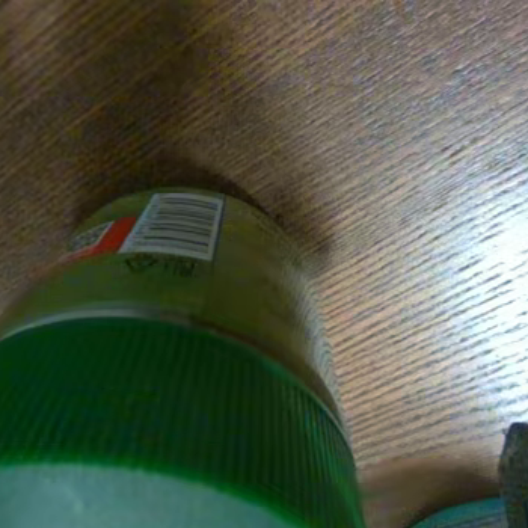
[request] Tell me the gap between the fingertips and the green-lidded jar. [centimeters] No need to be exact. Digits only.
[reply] 4
